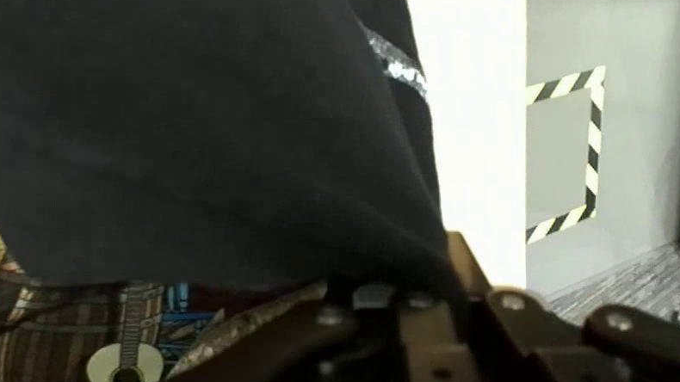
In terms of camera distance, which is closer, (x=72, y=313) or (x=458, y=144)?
(x=72, y=313)

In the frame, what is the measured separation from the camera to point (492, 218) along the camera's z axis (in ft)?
1.423

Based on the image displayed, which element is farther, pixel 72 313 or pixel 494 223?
pixel 494 223

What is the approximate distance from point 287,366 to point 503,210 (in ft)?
1.166

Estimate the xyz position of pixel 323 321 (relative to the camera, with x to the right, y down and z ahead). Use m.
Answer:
(-0.003, 0.024, 0.115)

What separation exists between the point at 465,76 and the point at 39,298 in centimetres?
26.6

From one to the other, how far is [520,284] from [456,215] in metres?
0.089

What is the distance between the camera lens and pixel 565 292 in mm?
2354

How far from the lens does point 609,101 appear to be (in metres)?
2.117

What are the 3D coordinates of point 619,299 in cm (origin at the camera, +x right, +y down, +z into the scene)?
(112.2, 44.0, 257.2)

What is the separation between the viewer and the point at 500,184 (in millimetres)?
429

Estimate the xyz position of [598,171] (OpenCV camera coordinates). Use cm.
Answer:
(88.7, -6.6, 220.6)

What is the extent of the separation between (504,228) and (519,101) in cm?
8.9

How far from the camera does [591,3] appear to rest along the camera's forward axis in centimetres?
193.3

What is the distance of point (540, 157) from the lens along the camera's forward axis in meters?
2.046

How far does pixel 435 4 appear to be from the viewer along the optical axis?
0.361 m

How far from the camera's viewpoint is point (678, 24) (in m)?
2.180

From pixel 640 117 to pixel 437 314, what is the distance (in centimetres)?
235.2

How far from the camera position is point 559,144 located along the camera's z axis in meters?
2.076

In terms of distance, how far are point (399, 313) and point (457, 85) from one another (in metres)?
0.284
